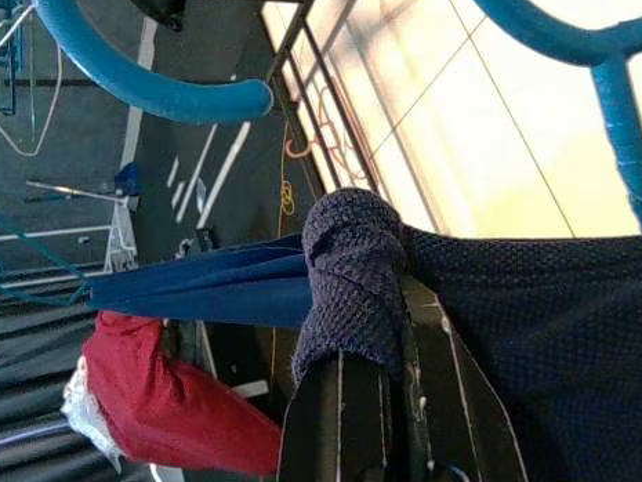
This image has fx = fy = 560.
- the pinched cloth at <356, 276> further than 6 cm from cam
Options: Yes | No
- Yes
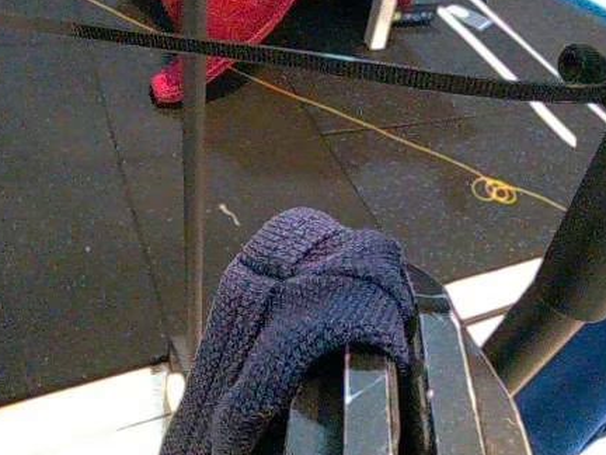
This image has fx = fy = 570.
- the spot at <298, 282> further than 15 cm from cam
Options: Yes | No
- No
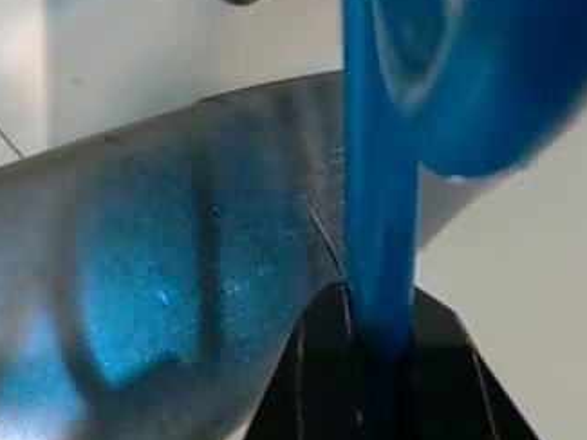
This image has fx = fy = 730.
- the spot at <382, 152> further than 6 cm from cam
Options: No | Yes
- Yes
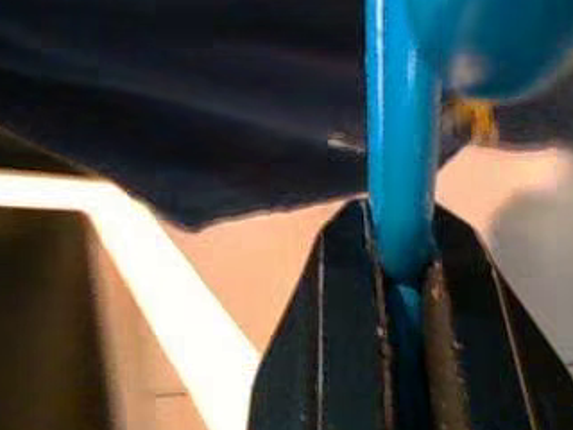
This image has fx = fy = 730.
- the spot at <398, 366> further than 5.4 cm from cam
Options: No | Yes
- Yes
